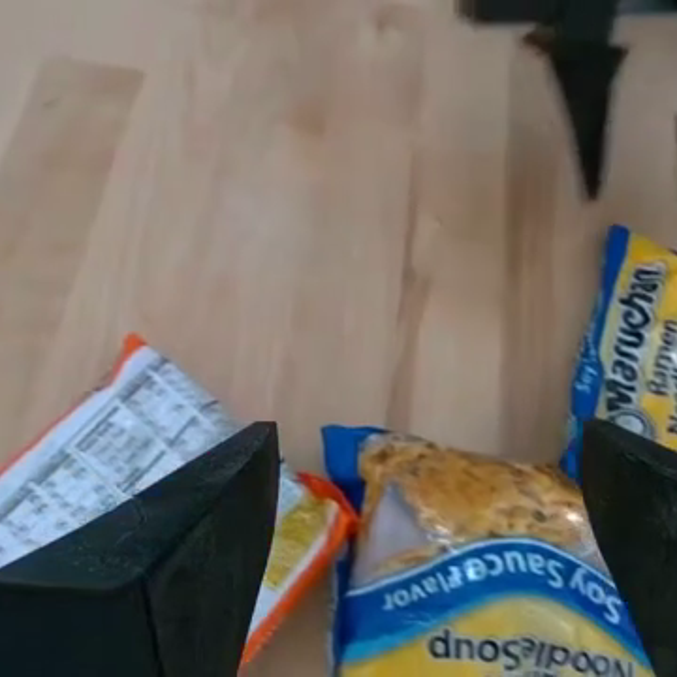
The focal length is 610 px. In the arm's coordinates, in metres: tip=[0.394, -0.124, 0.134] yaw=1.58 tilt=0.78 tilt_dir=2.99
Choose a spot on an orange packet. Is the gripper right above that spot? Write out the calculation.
Orange packet: at (128, 469)
Where the gripper would land: (362, 526)
Error right in the image ≈ -0.078 m
Error up in the image ≈ 0.017 m
Image right, in the arm's axes = (cos(yaw), sin(yaw)) = (cos(1.58), sin(1.58)) = (-0.009, 1.000)
Image up, in the arm's axes = (-sin(yaw), cos(yaw)) = (-1.000, -0.009)
Move = error right × image right + error up × image up = -0.078 × (-0.009, 1.000) + 0.017 × (-1.000, -0.009) = (-0.016, -0.078) m
New position = tip + move = (0.394, -0.124) + (-0.016, -0.078) = (0.378, -0.202) m
Length of the move = √((-0.016)² + (-0.078)²) = 0.080 m
Lined up (within 0.02 m)? 0.080 ≥ 0.02, so no
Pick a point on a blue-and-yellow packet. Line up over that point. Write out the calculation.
Blue-and-yellow packet: at (486, 563)
Where the gripper would land: (362, 526)
Error right in the image ≈ 0.037 m
Error up in the image ≈ -0.012 m
Image right, in the arm's axes = (cos(yaw), sin(yaw)) = (cos(1.58), sin(1.58)) = (-0.009, 1.000)
Image up, in the arm's axes = (-sin(yaw), cos(yaw)) = (-1.000, -0.009)
Move = error right × image right + error up × image up = 0.037 × (-0.009, 1.000) + (-0.012) × (-1.000, -0.009) = (0.012, 0.037) m
New position = tip + move = (0.394, -0.124) + (0.012, 0.037) = (0.406, -0.087) m
Length of the move = √(0.012² + 0.037²) = 0.039 m
Lined up to begin with (within 0.02 m)? 0.039 ≥ 0.02, so no
